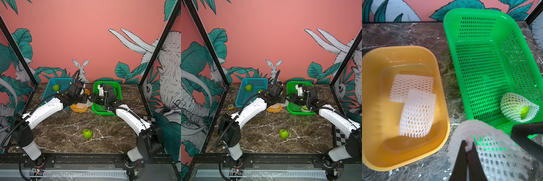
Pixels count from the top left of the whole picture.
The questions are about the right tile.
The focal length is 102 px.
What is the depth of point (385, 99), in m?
0.262
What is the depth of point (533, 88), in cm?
32.6
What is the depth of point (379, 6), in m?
0.309
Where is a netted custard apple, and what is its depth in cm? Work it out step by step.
Pixel: (517, 107)
Edges: (510, 120), (524, 97)
Size in the image = sqrt((524 - 510)**2 + (120 - 97)**2) = 27 px
Physical size ~ 7.4 cm
Distance from the camera = focal length * physical size / size in the image = 102 * 7.4 / 27 = 28.0 cm
